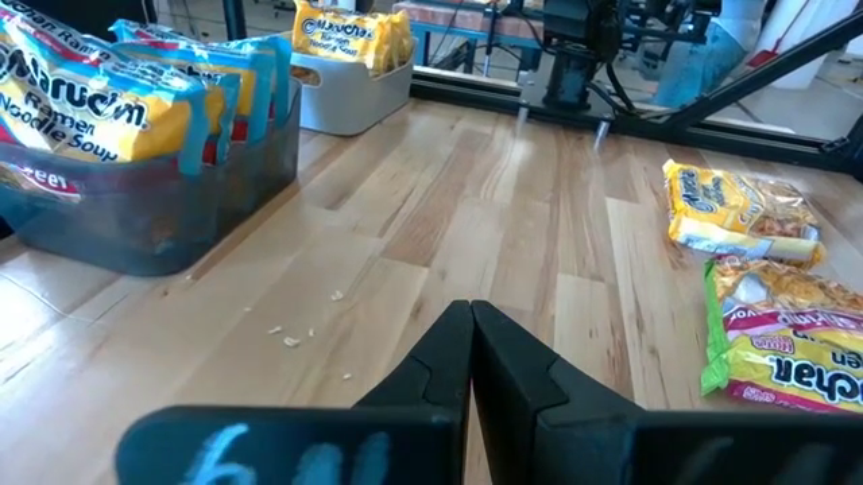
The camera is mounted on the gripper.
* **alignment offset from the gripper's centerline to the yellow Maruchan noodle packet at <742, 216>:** right by 23.8 cm and down by 4.1 cm
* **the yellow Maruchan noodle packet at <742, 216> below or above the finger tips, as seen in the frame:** above
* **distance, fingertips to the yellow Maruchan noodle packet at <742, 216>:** 34.1 cm
